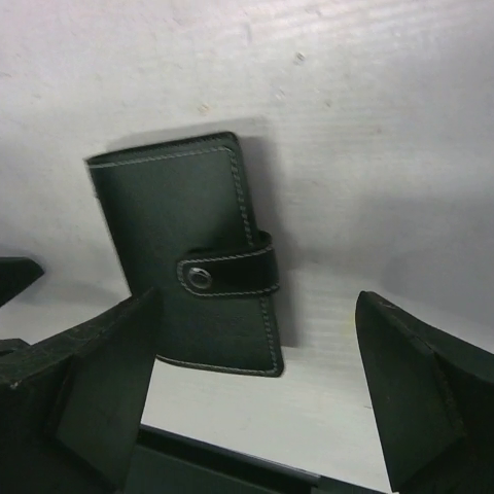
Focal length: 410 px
lateral move to align with the card holder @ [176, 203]: 3.3 centimetres left
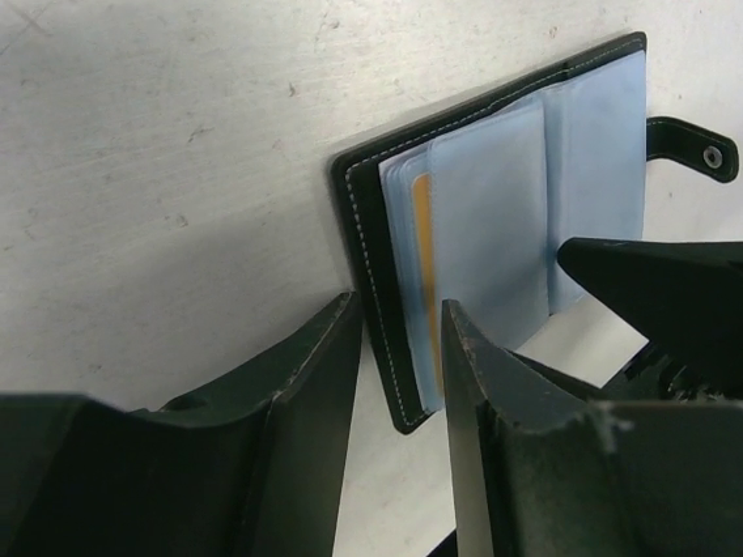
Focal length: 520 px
lateral move to align with the tan credit card: 0.7 centimetres right
